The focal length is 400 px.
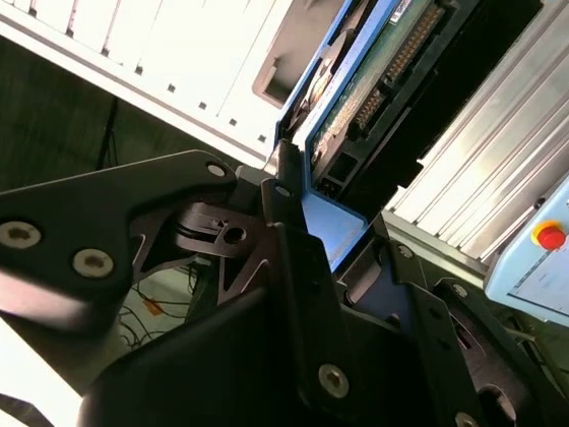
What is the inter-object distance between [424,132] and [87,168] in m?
1.52

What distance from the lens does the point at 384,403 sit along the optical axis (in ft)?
0.25

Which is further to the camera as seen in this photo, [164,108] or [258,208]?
[164,108]

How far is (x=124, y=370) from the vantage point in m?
0.06

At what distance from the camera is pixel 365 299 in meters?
0.12

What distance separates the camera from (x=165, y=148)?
1387 mm

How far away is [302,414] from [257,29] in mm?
433

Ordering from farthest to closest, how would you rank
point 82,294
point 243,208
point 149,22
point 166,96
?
point 166,96 → point 149,22 → point 243,208 → point 82,294

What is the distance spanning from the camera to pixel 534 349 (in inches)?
62.03

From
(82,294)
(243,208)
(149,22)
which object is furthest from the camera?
(149,22)

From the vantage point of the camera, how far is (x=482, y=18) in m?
0.11

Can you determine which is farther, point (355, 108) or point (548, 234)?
point (548, 234)

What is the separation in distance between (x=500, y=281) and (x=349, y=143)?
1.671 ft

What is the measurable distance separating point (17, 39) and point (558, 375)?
1957 mm

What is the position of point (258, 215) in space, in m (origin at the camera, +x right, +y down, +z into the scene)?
(-0.007, 0.000, 0.115)

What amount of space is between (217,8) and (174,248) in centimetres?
38.7

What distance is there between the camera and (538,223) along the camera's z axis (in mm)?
490

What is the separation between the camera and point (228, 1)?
418 mm

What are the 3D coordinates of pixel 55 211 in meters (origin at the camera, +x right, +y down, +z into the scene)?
(-0.044, 0.000, 0.077)

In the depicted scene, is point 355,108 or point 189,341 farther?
point 355,108

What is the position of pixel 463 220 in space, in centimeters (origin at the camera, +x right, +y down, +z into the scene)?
(24.4, 0.9, 54.1)

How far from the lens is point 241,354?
7.2 centimetres

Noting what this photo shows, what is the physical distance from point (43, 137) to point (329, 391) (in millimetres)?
1592
